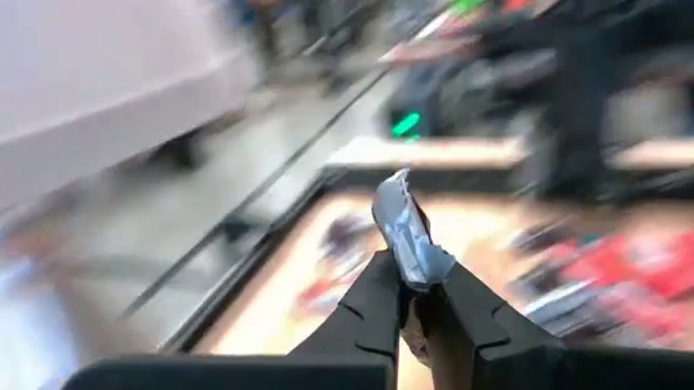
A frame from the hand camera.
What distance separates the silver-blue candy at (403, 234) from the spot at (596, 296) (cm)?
36.8 cm
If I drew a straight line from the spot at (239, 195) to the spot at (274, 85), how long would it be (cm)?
258.0 cm
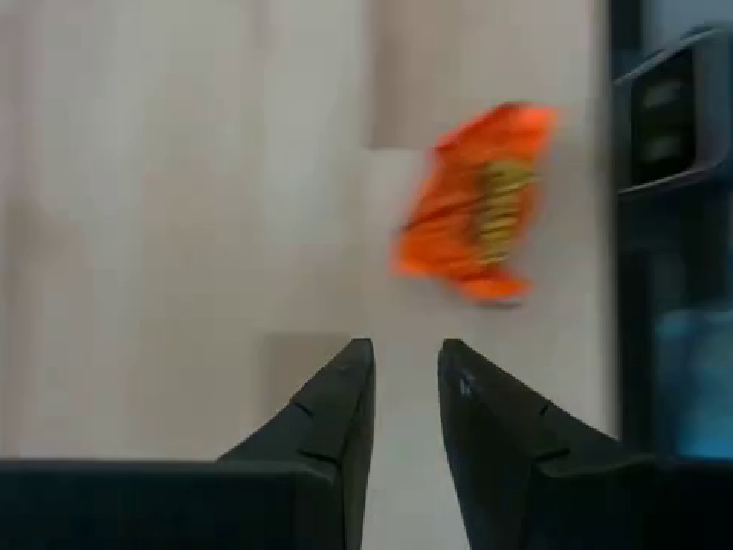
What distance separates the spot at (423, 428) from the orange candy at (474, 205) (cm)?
8.4 cm
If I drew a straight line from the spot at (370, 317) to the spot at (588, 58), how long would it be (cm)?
13.7 cm
